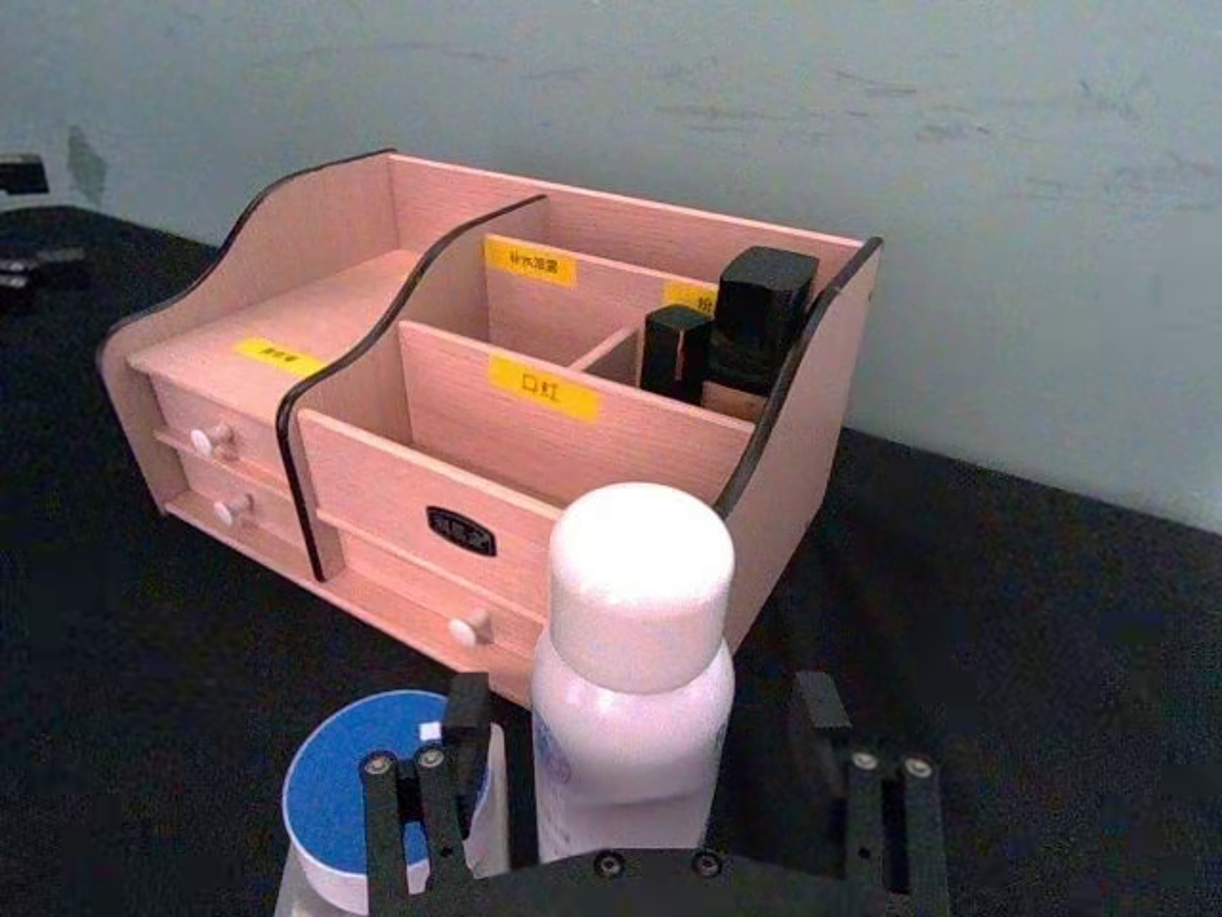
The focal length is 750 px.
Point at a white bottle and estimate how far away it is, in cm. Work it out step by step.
Position in the image: (634, 673)
Edges: (535, 672), (732, 672)
Size in pixels = 732 − 535 = 197 px
Physical size ≈ 4.0 cm
Depth = focal length × physical size / size in pixels = 750 × 4.0 / 197 = 15.2 cm
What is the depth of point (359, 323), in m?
0.36
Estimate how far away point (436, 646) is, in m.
0.30
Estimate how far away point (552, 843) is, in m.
0.18
